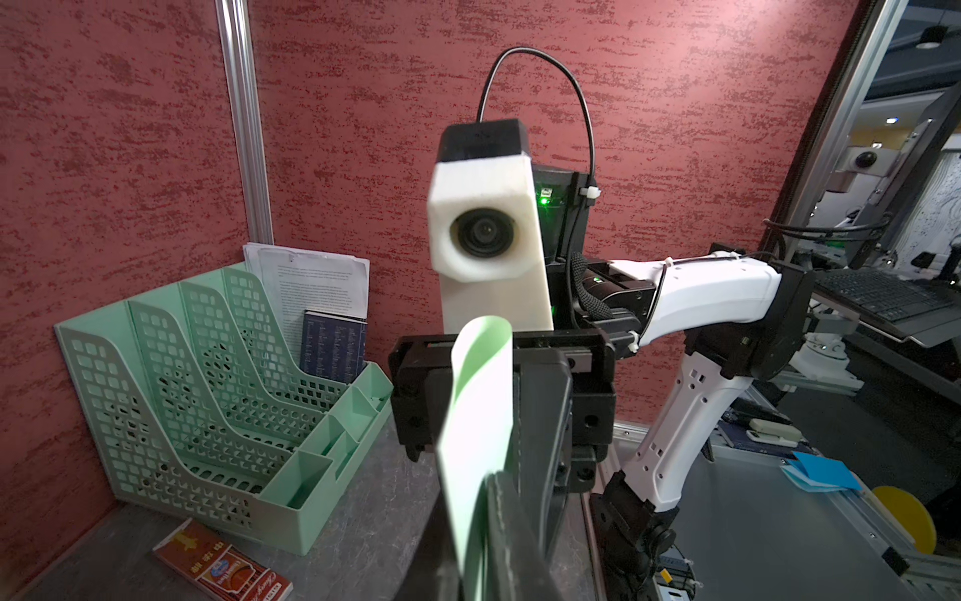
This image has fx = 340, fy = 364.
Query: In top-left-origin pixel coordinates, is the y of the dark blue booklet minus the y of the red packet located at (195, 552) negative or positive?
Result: negative
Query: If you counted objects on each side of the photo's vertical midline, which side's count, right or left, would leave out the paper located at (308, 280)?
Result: right
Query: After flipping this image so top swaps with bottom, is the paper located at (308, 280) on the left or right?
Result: left
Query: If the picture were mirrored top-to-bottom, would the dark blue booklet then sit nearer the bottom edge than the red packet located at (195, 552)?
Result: yes
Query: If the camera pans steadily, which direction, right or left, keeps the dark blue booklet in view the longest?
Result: left
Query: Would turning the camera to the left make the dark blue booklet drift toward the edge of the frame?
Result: no
